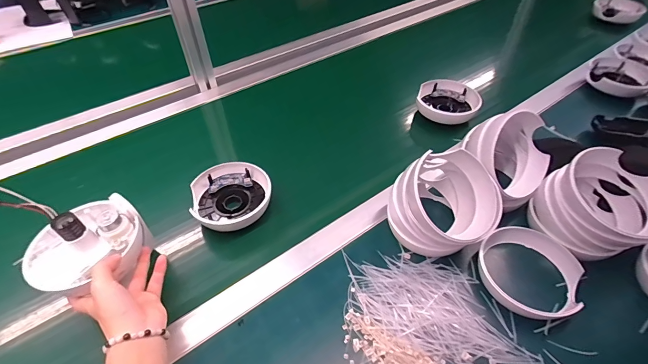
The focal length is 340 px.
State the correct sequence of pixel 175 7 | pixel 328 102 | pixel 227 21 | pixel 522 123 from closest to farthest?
pixel 522 123, pixel 175 7, pixel 328 102, pixel 227 21

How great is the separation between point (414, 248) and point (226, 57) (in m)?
1.625

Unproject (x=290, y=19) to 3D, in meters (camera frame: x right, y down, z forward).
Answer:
(-0.175, -0.837, 1.717)

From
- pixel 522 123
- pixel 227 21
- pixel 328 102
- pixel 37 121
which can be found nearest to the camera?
pixel 522 123

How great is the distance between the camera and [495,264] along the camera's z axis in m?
0.448

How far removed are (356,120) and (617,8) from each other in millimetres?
986

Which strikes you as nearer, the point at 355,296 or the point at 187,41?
the point at 355,296

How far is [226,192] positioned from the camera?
20.03 inches

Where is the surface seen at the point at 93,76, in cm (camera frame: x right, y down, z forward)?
(-81.0, -37.2, 116.2)

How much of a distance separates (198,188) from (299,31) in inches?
58.42

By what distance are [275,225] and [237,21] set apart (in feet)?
3.792

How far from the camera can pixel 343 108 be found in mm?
860

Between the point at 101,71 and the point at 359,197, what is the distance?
1012 millimetres

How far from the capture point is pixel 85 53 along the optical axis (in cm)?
111.0

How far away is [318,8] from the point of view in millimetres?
1675

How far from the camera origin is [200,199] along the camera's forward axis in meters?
0.499

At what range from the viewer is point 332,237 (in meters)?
0.521

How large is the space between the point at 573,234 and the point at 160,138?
700mm

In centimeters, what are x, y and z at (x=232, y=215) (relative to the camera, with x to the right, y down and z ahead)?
(-13.3, 4.9, 48.0)

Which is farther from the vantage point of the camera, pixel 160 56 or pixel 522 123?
pixel 160 56

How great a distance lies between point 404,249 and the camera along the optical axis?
458mm

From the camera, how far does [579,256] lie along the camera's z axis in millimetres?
439

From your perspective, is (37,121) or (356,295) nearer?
(356,295)
